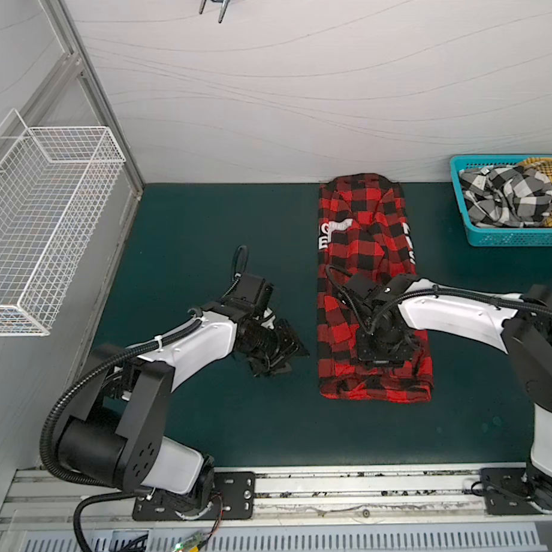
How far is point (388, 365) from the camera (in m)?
0.807
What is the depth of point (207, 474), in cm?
66.5
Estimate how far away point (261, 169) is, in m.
1.238
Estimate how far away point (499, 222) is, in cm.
108.2
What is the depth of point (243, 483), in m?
0.759
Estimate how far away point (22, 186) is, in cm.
76.3
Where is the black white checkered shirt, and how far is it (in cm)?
(502, 195), 111.5 cm
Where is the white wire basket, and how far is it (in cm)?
(12, 251), 70.0 cm
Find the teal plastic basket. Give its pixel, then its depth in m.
(459, 162), 1.171 m
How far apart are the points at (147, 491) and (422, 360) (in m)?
0.550
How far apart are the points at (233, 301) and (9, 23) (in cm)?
64.2
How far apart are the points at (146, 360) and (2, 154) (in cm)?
49.9
